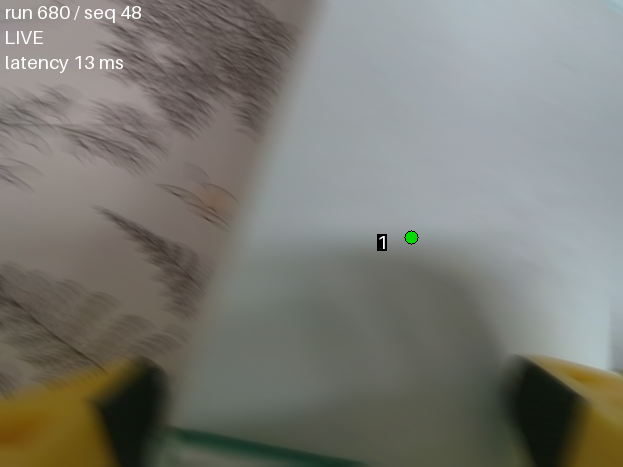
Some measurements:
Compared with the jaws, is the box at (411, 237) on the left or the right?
Right
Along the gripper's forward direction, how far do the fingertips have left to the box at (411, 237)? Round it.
2 centimetres
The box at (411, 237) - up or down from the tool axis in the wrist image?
Up
